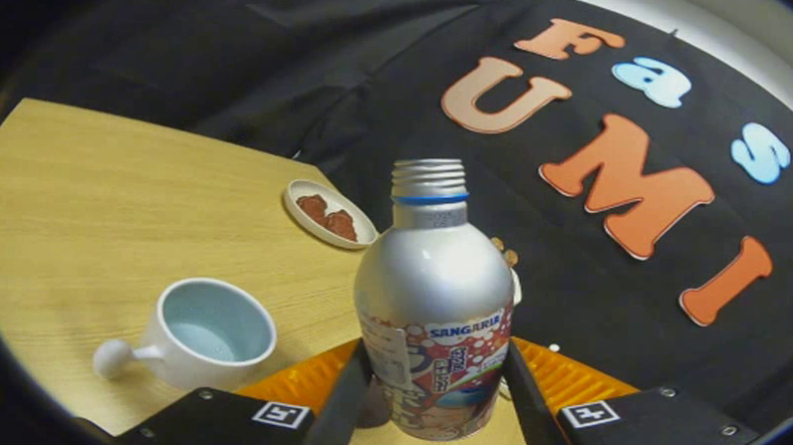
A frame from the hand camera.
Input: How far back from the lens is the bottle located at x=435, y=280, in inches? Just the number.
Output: 4.1
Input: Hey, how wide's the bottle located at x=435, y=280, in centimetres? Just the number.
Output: 5.8
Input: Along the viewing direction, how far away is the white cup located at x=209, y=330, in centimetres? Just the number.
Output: 19.6
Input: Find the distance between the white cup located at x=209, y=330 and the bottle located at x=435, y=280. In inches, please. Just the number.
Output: 8.1
